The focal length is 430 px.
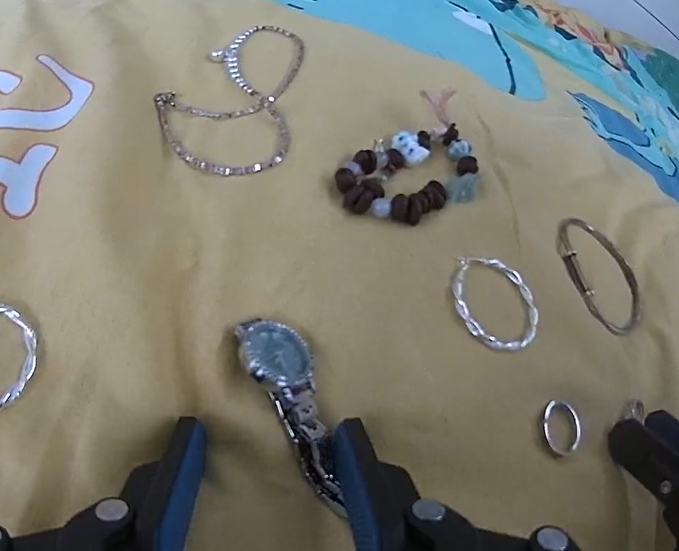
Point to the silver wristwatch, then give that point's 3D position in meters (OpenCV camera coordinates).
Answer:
[287, 389], at (-0.014, 0.031, 0.114)

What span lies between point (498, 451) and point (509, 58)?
361mm

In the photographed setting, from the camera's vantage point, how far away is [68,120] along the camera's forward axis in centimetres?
14.7

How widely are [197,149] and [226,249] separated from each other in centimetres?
5.4

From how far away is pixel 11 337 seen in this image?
9.3 centimetres

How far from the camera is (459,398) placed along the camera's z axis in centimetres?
13.1

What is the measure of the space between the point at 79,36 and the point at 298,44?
128mm

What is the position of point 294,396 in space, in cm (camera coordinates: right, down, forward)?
(-1.2, 3.3, 11.4)

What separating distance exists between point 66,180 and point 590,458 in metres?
0.222

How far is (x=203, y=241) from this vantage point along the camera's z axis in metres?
0.135

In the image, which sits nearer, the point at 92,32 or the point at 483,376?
the point at 483,376

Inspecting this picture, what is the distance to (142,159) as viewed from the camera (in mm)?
148

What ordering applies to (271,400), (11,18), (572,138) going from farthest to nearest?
(572,138)
(11,18)
(271,400)

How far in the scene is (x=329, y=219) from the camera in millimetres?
157

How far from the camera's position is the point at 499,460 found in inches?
4.80

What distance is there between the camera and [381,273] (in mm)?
150

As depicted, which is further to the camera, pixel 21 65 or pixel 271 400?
pixel 21 65

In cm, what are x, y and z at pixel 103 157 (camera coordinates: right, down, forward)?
(-8.8, -4.8, 14.1)
